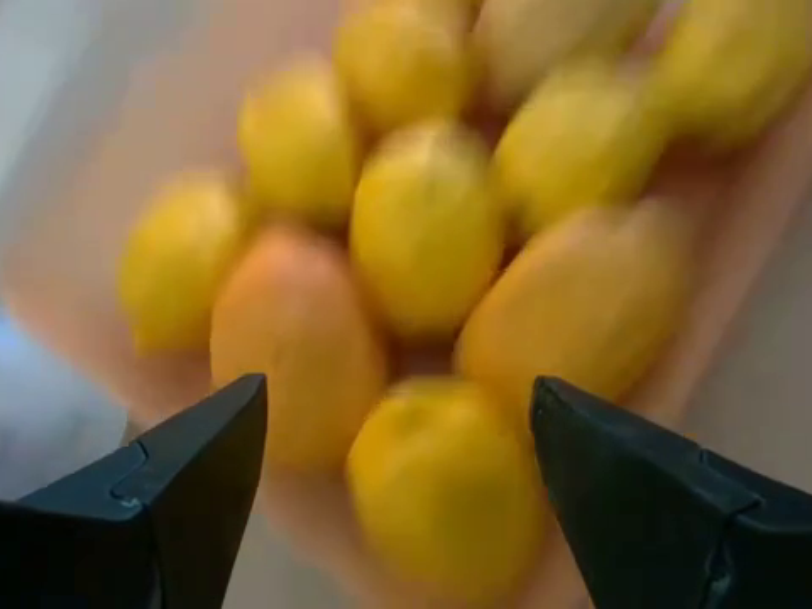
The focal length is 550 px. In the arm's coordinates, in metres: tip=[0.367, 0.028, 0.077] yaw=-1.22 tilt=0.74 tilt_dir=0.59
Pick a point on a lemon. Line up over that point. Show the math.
Lemon: at (444, 476)
Where the gripper would land: (416, 428)
Offset right in the picture ≈ 0.005 m
Offset up in the picture ≈ -0.012 m
Picture right, in the arm's axes = (cos(yaw), sin(yaw)) = (cos(-1.22), sin(-1.22)) = (0.344, -0.939)
Picture up, in the arm's axes = (-sin(yaw), cos(yaw)) = (0.939, 0.344)
Move = offset right · picture right + offset up · picture up = 0.005 · (0.344, -0.939) + (-0.012) · (0.939, 0.344) = (-0.010, -0.009) m
Goal = tip + move = (0.367, 0.028) + (-0.010, -0.009) = (0.357, 0.019) m
Distance to move = √((-0.010)² + (-0.009)²) = 0.013 m
Lined up to begin with (within 0.02 m)? 0.013 < 0.02, so yes
